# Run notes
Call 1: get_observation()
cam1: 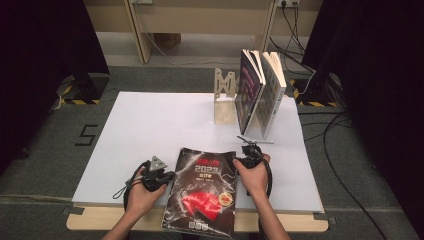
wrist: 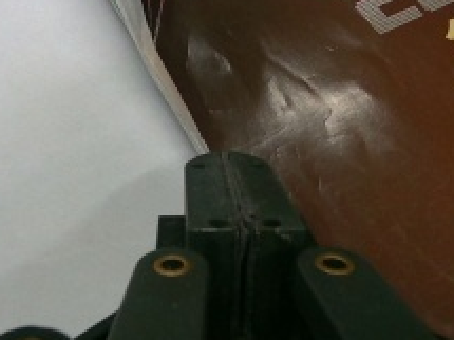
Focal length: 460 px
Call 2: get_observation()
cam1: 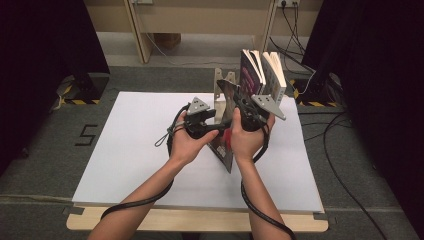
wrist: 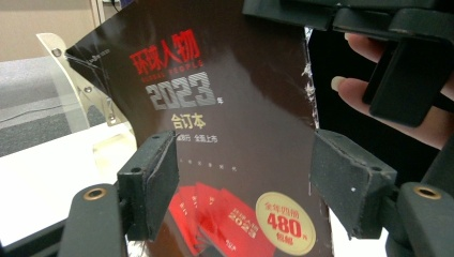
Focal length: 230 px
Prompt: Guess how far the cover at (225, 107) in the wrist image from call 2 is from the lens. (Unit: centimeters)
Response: ~16 centimetres

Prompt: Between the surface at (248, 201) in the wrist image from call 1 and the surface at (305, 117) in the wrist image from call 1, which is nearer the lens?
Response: the surface at (248, 201) in the wrist image from call 1

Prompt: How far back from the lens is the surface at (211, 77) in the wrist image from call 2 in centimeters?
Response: ~15 centimetres

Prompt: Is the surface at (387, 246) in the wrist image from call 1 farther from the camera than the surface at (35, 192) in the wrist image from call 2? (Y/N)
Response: N

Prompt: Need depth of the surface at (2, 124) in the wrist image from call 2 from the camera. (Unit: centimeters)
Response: ~127 centimetres

